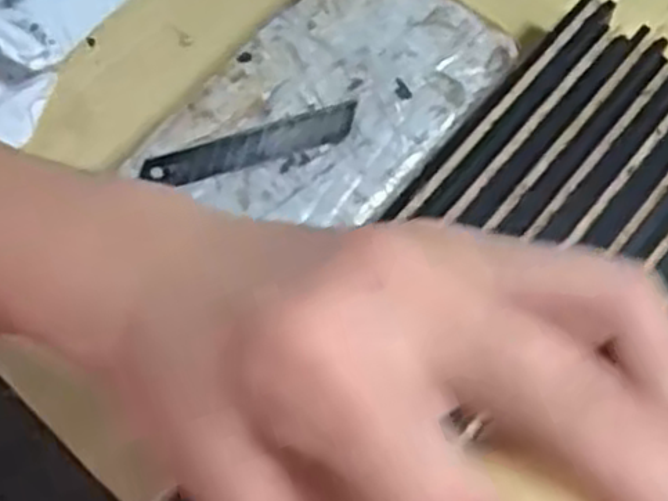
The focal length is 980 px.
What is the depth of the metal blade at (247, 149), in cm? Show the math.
Edge pixels: (140, 179), (354, 114)
True size ≈ 9.8 cm
Apparent size = √((354 − 140)² + (179 − 114)²) = 224 px
Distance = focal length × true size ÷ apparent size = 980 × 9.8 ÷ 224 = 42.9 cm
